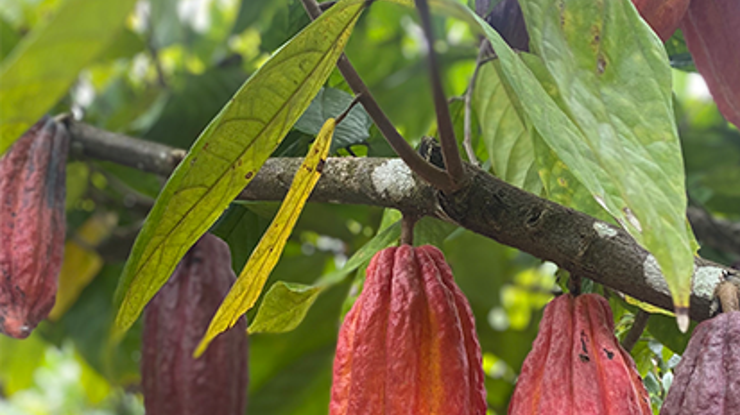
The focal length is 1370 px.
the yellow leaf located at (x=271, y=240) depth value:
0.61 metres.
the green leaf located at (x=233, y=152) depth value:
0.60 metres.
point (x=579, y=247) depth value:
0.63 metres.
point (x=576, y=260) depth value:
0.63 metres.
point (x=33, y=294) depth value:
0.76 metres.
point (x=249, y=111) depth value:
0.60 metres.
